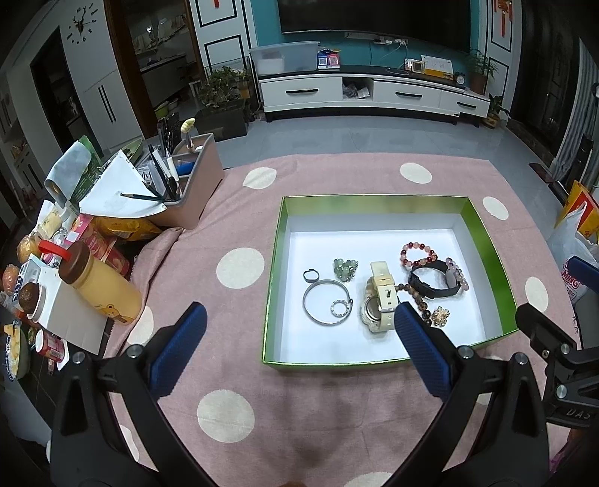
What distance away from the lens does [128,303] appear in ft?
0.862

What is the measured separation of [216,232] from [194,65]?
3.614m

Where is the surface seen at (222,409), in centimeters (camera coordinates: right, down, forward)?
(-8.9, 19.6, 19.8)

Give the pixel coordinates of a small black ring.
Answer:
(311, 275)

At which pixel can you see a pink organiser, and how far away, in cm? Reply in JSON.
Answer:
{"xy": [191, 184], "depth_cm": 35.4}

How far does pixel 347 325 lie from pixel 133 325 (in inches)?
12.21

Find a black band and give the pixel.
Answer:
(432, 283)

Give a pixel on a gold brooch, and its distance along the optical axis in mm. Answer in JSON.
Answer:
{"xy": [440, 317], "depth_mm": 230}

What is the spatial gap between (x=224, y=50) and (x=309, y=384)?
2126mm

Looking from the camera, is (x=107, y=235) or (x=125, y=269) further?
(x=125, y=269)

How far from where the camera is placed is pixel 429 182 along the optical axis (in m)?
0.404

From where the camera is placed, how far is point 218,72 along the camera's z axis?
1368 mm

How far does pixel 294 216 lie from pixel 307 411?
25.0 cm

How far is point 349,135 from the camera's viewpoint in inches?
56.49

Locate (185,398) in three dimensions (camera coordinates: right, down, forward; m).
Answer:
(-0.139, 0.195, 0.204)

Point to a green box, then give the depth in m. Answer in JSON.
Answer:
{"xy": [278, 249], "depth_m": 0.260}

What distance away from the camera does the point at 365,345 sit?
23.6 cm

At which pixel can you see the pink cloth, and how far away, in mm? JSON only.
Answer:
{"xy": [225, 375], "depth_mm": 226}

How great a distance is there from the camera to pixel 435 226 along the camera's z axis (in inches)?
12.55

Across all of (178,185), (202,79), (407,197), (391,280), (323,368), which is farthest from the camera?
(202,79)

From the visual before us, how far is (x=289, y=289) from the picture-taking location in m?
0.291

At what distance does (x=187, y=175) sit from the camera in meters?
0.357

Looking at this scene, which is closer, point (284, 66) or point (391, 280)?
point (391, 280)
